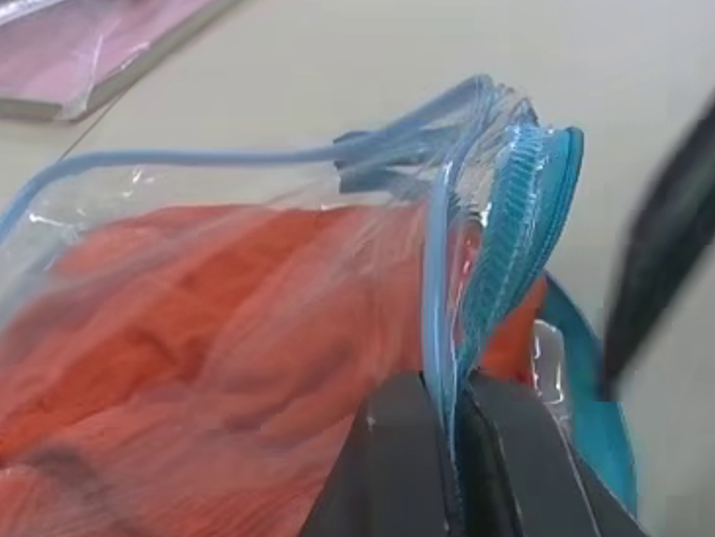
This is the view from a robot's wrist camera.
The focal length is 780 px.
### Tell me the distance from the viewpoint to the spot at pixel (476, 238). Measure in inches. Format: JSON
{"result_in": 4}

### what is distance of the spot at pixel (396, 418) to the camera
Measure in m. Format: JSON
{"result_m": 0.08}

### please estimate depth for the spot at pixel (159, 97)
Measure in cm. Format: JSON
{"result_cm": 42}

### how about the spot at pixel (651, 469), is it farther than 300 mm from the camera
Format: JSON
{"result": false}

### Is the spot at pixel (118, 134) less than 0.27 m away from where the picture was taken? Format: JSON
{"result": false}

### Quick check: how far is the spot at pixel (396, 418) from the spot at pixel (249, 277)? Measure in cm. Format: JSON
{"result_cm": 12}

